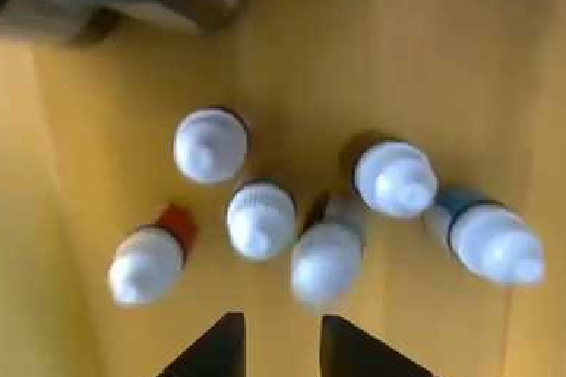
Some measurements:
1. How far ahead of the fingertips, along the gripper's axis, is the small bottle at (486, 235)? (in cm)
Still 1.3 centimetres.
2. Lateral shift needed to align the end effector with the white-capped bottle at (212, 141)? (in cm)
1.8 centimetres to the left, approximately.
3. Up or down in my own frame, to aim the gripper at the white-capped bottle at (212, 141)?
Move up.
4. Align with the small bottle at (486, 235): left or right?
Right.
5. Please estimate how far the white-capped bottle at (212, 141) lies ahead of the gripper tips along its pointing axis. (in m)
Close to 0.011 metres.
